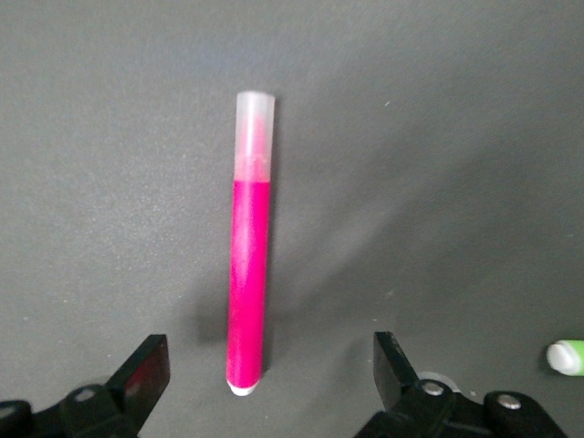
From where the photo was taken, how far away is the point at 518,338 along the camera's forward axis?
17.4 centimetres

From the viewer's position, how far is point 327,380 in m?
0.176

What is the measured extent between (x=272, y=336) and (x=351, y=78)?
12.5 centimetres

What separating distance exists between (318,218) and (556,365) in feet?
0.439

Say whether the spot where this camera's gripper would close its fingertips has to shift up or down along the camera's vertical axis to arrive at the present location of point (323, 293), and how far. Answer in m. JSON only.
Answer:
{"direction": "up", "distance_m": 0.029}

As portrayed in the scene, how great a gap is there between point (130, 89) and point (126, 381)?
0.119 metres

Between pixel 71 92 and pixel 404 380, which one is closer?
pixel 404 380

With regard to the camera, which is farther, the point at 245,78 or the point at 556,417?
the point at 556,417

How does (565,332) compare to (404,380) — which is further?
(565,332)

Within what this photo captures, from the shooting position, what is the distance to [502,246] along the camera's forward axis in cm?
16.7

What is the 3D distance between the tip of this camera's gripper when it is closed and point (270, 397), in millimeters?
28

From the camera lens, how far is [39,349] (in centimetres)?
17.2

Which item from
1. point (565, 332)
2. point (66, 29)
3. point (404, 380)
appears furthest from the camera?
point (565, 332)

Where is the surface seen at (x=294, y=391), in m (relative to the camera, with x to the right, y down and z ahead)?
(0.000, 0.084, 0.176)

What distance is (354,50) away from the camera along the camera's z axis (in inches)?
6.06

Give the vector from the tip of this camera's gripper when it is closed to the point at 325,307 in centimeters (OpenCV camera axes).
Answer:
(2.5, -2.2, 0.6)

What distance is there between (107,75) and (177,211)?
0.218 feet

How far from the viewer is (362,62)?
6.09 inches

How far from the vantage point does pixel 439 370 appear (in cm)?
17.6

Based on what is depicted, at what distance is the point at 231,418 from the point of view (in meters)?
0.178

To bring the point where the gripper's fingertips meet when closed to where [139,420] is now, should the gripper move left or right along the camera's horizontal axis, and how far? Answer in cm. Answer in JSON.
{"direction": "left", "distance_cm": 4.4}

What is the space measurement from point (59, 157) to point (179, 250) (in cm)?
6.8

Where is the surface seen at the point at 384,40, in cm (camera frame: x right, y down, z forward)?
(3.9, -8.0, 15.3)

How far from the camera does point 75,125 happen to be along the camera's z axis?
0.514 ft

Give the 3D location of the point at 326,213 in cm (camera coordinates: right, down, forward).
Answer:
(1.4, -0.5, 16.4)

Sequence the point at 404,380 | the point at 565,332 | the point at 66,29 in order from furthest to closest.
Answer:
the point at 565,332 > the point at 66,29 > the point at 404,380

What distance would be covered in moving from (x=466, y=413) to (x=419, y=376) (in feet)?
0.259
